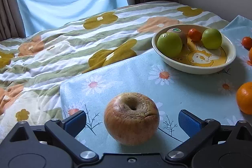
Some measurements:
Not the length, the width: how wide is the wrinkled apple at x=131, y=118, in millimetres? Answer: 68 millimetres
